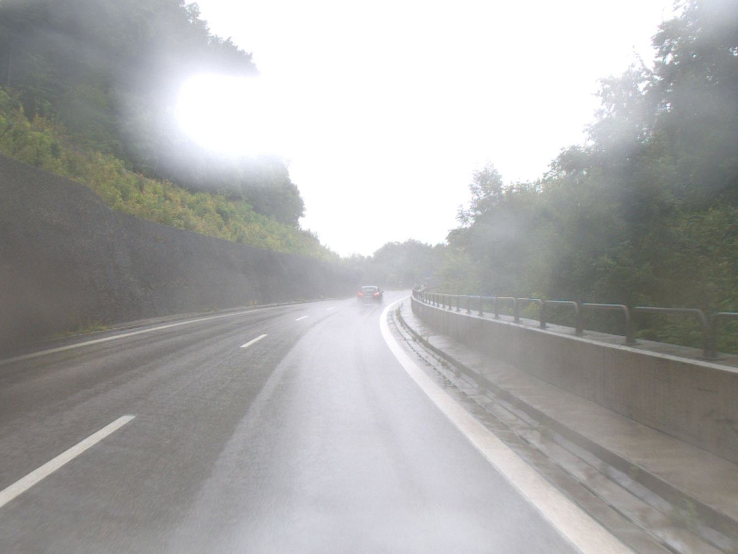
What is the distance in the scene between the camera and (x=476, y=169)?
179 ft

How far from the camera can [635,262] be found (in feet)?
82.8

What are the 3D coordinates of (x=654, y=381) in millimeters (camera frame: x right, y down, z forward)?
(2776, 974, 8675)

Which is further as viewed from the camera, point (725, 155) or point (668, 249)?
point (725, 155)

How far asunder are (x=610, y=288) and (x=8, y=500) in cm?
2158

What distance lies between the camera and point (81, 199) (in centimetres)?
3147

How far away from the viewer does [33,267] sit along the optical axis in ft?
80.6

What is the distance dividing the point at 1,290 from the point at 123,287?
11.5 meters

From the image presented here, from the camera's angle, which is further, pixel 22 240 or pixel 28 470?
pixel 22 240

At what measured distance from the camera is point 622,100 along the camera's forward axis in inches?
2376

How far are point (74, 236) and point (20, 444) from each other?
2194 cm

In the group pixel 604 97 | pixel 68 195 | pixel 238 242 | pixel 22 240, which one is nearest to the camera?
pixel 22 240

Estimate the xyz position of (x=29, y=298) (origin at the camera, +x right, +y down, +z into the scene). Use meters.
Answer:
(-9.02, 0.54, 22.94)

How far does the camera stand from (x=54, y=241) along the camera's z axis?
27.0 m

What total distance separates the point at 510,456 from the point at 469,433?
140 cm

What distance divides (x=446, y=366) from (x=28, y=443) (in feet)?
35.0

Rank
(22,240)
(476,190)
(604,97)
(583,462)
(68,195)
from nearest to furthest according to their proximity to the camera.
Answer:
(583,462)
(22,240)
(68,195)
(476,190)
(604,97)

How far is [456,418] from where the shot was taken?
10558 millimetres

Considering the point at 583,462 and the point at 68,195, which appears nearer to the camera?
the point at 583,462

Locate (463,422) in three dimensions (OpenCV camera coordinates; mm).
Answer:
(1115, 1627, 10395)

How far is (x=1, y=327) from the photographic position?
2076 centimetres

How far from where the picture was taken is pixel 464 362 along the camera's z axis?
16.1 m

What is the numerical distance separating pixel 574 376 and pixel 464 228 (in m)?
42.3
